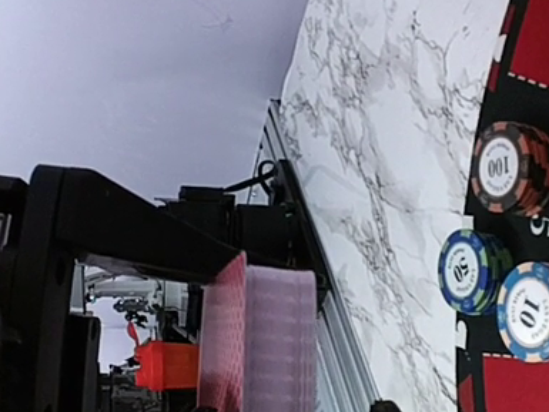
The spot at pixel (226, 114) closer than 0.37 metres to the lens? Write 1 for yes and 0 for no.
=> 0
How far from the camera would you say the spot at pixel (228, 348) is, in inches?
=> 4.0 inches
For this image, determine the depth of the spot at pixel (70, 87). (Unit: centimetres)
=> 60.6 centimetres
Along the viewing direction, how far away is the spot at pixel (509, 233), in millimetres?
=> 213 millimetres
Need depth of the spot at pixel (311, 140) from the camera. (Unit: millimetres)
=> 500 millimetres
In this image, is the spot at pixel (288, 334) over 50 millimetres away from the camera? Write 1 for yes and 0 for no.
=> 1
